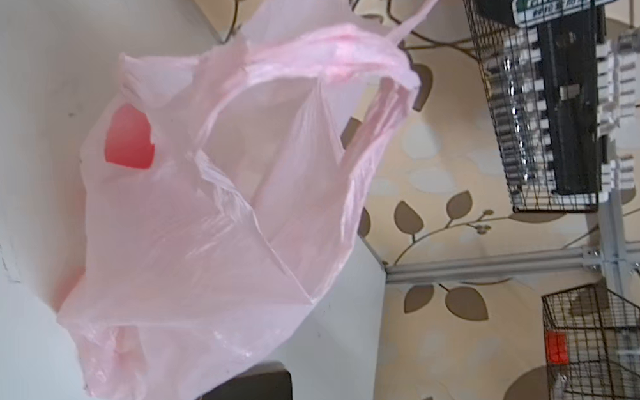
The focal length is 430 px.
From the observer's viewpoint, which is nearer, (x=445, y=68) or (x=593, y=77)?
(x=593, y=77)

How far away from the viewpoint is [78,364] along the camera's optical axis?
36.0 centimetres

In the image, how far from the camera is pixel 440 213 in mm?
943

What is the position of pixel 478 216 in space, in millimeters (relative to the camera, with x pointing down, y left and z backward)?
(36, -292, -936)

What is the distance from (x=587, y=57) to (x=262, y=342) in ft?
1.364

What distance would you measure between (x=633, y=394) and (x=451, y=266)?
1.206ft

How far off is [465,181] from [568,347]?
29.9 centimetres

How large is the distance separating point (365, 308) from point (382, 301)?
0.085 m

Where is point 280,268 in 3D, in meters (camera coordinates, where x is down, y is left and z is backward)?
(0.033, 0.021, -0.218)

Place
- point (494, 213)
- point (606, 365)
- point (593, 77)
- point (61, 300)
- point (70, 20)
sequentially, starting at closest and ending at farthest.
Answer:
point (61, 300)
point (70, 20)
point (593, 77)
point (606, 365)
point (494, 213)

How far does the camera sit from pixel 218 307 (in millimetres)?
236

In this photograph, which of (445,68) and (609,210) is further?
(609,210)

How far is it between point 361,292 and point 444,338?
21.3cm

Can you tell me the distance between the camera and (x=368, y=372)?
0.911 m

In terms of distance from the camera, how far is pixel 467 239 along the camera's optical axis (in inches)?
39.23

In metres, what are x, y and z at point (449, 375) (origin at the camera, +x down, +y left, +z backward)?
(0.344, -0.257, -0.948)

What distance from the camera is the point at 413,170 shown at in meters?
0.862

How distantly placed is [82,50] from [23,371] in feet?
1.054

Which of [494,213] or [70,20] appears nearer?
[70,20]

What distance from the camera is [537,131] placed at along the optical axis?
561 mm

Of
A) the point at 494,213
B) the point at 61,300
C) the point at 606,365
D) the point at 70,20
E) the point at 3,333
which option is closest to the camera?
the point at 3,333

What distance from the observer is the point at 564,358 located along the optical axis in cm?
77.9

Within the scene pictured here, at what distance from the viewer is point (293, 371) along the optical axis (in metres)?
0.675
